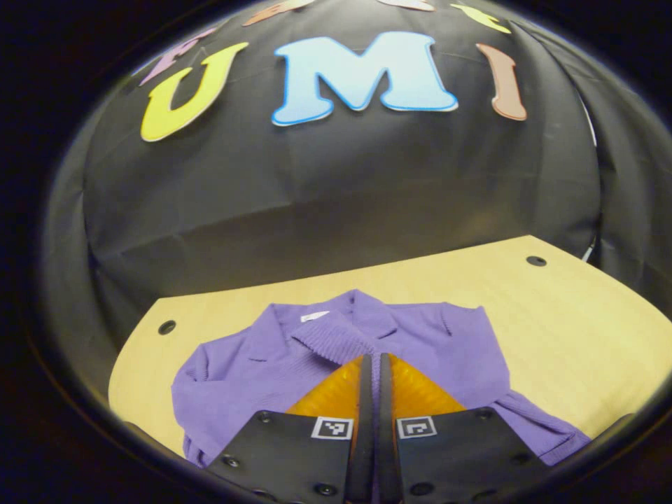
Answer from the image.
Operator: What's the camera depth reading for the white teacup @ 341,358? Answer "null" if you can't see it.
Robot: null
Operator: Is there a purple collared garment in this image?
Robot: Yes
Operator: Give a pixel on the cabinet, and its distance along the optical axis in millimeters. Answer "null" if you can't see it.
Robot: null
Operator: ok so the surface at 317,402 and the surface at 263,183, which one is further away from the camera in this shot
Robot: the surface at 263,183
